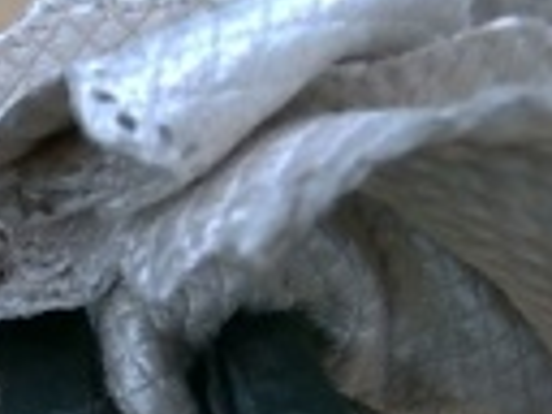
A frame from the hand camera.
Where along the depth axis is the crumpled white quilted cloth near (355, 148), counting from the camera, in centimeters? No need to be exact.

8

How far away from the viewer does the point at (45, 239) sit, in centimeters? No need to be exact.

9

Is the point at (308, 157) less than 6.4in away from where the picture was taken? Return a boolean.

true

